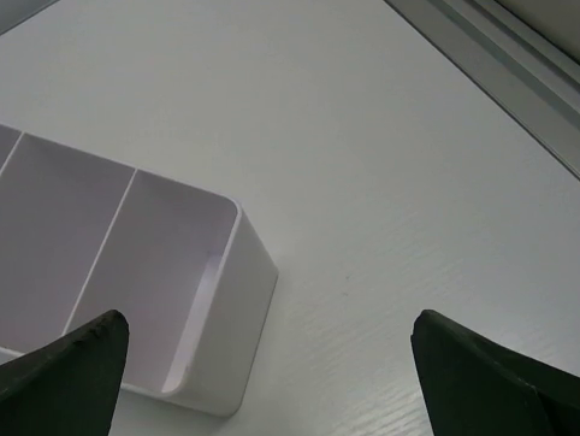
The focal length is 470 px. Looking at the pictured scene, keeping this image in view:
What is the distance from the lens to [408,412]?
0.218 metres

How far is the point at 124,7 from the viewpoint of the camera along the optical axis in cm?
44.8

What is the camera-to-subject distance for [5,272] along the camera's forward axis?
20.9 cm

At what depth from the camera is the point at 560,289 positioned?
0.751ft

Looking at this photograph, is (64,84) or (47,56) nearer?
(64,84)

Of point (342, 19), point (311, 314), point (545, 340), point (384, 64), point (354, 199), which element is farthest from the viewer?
point (342, 19)

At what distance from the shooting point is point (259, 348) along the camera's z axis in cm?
25.2

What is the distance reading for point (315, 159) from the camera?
30.5cm

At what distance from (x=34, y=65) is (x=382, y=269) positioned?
0.385 metres

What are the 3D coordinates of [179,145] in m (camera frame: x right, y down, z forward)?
(-0.080, -0.052, 0.342)

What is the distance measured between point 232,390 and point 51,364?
14.2 cm

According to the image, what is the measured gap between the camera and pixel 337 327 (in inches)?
9.74

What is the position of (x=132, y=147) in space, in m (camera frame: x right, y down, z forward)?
(-0.118, -0.052, 0.354)

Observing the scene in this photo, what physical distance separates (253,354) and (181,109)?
0.202 m

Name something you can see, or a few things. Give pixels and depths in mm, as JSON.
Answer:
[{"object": "organiser", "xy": [244, 283], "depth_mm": 225}]

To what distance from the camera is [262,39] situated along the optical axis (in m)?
0.375

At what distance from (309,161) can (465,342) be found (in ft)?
0.678

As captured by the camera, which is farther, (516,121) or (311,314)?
(516,121)
